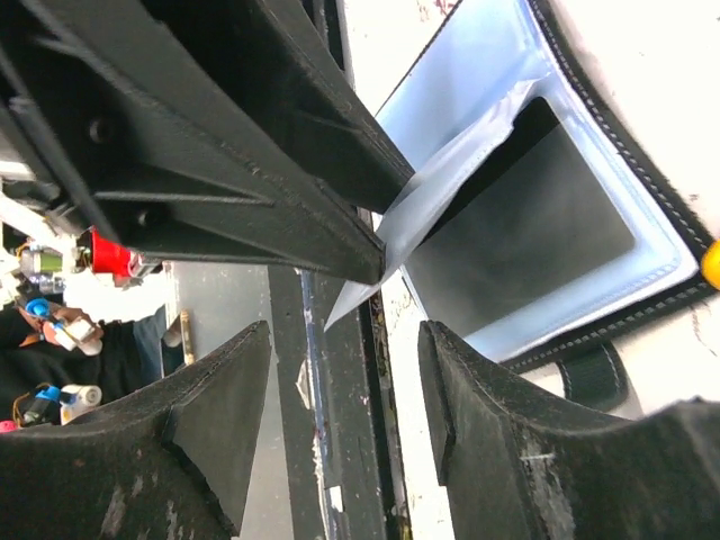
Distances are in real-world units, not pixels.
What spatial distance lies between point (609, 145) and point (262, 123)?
111mm

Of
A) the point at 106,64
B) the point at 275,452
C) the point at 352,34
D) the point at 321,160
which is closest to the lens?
the point at 106,64

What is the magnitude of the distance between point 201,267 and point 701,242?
0.528 metres

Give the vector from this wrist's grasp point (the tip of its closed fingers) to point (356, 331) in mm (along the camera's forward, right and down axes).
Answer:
(123, 1, 16)

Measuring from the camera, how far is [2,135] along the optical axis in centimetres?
10.9

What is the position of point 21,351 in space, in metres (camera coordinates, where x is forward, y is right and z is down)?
(0.935, -0.733, 0.168)

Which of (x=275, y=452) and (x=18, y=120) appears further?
(x=275, y=452)

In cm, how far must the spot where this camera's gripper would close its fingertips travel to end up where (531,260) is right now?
7.3

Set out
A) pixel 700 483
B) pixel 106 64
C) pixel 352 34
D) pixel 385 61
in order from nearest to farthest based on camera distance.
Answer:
1. pixel 700 483
2. pixel 106 64
3. pixel 385 61
4. pixel 352 34

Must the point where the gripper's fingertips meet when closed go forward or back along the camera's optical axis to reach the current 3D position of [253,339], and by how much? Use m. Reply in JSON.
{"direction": "back", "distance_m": 0.022}

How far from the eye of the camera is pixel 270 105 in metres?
0.137

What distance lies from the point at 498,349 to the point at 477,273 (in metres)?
0.031

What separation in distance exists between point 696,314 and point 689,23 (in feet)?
0.271

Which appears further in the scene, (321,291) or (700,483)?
(321,291)

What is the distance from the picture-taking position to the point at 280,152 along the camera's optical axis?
0.107m

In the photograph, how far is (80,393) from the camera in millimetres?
925

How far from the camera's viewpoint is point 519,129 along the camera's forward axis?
162 mm

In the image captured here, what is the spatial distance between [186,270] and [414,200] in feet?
1.853

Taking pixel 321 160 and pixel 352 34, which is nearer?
pixel 321 160

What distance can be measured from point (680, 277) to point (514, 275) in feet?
0.180

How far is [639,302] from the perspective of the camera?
131 millimetres

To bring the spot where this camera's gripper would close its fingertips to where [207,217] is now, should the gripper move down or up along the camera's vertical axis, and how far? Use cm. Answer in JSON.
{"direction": "up", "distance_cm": 3.6}

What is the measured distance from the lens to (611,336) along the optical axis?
0.140 metres

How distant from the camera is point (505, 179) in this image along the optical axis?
0.555 ft

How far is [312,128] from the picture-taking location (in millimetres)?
136

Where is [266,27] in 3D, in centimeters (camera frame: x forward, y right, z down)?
(11.8, -2.6, -6.6)

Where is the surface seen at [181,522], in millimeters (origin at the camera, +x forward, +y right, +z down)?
(78, -32, 44)
